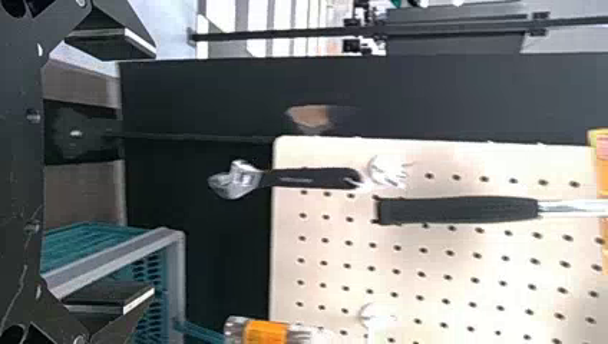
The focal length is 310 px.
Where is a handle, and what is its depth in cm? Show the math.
Pixel: (486, 209)
Opposite edges: (457, 198), (458, 222)
Span in the image = sqrt((458 - 457)^2 + (222 - 198)^2) = 24 px
Actual span: about 2.2 cm
Depth = focal length * actual span / span in the image = 310 * 2.2 / 24 = 28.4 cm
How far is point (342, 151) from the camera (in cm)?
37.4
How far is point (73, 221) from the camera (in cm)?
41.8
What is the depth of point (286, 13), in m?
3.67
